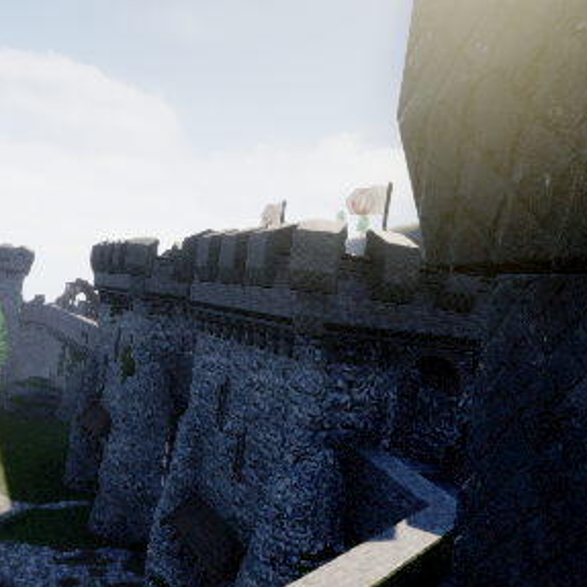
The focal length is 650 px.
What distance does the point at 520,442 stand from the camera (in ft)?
8.22

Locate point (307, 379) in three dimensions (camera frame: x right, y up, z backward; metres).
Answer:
(0.38, -2.76, -20.44)

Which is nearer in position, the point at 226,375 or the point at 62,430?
the point at 226,375

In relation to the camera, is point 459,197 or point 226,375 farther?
point 226,375

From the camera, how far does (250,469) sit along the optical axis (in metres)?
22.7

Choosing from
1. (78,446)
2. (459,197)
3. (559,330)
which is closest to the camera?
(559,330)

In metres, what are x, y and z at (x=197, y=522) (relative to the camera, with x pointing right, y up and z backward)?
(-3.80, -8.97, -24.77)

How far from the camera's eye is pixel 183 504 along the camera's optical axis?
86.4 ft

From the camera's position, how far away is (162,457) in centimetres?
3840

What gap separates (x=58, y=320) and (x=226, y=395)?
57852mm

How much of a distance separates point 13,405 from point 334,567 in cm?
6178

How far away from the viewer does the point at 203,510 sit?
82.3 feet

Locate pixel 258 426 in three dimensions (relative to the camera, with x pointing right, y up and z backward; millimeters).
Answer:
(-1277, -4700, -22505)

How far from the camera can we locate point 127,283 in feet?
126

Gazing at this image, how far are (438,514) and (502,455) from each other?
13.3 meters

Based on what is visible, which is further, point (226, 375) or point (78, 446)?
point (78, 446)

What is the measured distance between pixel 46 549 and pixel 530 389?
36800mm

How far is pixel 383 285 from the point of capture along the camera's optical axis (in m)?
20.4

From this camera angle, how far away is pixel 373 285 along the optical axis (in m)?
20.7

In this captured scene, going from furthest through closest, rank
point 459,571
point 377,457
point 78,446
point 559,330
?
point 78,446
point 377,457
point 459,571
point 559,330

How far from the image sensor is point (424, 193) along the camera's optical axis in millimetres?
2941

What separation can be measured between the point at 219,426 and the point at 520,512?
924 inches

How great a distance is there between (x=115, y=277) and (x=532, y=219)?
40757 millimetres
